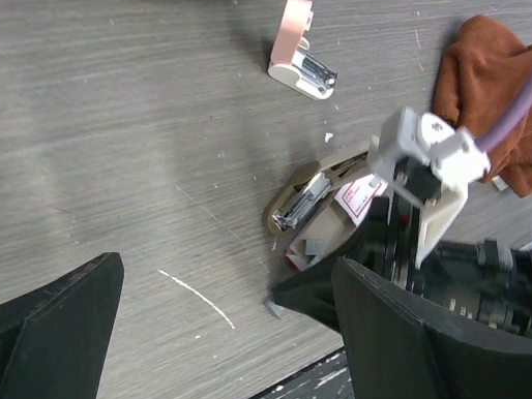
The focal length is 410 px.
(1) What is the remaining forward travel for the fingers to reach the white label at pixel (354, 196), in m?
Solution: ~0.157 m.
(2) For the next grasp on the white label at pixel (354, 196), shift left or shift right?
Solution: Right.
